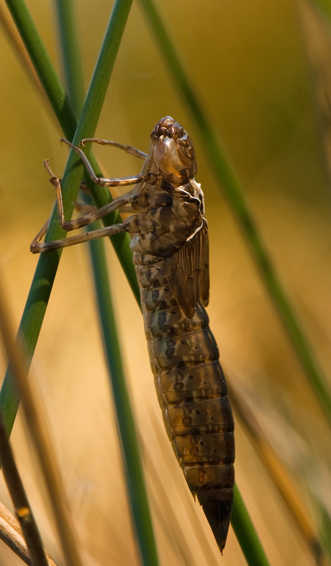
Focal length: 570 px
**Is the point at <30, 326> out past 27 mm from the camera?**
yes

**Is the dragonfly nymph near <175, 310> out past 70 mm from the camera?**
no

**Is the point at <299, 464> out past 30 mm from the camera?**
yes

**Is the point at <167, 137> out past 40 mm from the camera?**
yes

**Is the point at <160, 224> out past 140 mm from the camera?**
no

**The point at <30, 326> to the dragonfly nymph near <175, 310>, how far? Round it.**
2 cm

